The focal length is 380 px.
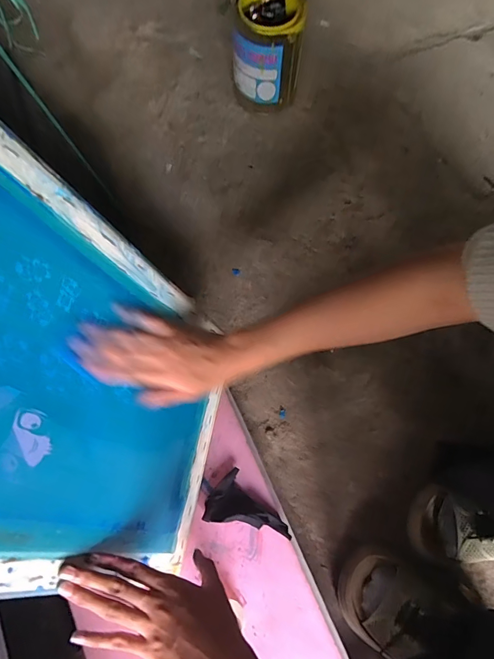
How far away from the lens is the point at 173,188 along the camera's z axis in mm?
697

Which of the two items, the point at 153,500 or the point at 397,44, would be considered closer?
the point at 153,500

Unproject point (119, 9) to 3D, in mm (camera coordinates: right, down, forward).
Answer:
(-231, -558, 842)

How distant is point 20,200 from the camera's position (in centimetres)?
30.3

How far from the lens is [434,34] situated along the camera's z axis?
863mm

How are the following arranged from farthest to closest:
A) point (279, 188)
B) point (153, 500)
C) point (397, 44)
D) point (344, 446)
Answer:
point (397, 44), point (279, 188), point (344, 446), point (153, 500)

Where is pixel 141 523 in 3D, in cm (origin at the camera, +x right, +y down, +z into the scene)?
(-10.6, 19.9, 35.4)

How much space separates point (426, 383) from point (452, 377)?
0.114ft

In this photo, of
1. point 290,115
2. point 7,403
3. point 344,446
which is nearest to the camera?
point 7,403

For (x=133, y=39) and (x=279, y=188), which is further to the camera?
(x=133, y=39)

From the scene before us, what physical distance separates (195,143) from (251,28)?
0.172m

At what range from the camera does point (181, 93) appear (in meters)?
0.776

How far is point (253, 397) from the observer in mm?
548

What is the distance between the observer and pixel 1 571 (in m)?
0.243

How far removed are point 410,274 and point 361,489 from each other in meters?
0.318

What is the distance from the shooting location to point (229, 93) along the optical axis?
29.92 inches

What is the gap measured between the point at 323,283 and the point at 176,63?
0.499 m

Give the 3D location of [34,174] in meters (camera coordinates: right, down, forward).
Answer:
(-0.156, -0.106, 0.316)

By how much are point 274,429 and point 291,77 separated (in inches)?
22.66

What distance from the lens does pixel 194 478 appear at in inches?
16.94

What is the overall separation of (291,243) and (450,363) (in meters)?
0.294

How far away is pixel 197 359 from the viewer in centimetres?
39.2

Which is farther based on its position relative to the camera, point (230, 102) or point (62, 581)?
point (230, 102)
